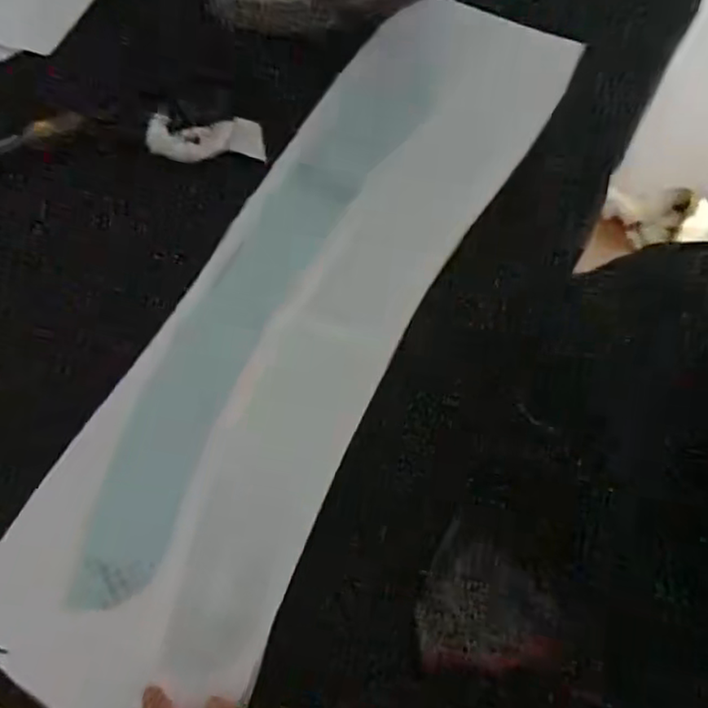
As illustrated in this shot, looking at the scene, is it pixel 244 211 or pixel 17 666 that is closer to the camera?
pixel 17 666

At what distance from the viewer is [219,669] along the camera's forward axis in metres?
0.333

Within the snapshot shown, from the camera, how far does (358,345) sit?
392 mm

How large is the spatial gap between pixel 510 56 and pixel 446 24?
5.7 centimetres

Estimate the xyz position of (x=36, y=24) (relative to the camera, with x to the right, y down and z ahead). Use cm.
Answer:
(-25.1, -26.0, 50.9)

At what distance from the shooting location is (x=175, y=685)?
1.059 ft

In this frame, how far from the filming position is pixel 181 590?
1.169ft

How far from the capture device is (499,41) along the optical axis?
0.506 meters

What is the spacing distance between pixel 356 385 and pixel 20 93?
0.347 m

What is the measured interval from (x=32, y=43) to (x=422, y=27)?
1.000 ft

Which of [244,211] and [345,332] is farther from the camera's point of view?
[244,211]

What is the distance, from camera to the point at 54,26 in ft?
1.684

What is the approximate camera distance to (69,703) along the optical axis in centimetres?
32.9

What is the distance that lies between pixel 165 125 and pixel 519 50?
0.278 m

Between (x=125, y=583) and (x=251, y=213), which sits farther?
(x=251, y=213)

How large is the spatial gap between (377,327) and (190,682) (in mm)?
216

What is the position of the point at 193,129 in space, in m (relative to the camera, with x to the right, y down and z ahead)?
(-0.115, -0.161, 0.463)

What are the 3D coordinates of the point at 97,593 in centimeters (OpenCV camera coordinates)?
(-14.0, 13.1, 35.6)

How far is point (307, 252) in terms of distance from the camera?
1.477 feet

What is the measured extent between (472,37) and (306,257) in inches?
8.77

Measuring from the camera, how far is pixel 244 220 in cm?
43.6
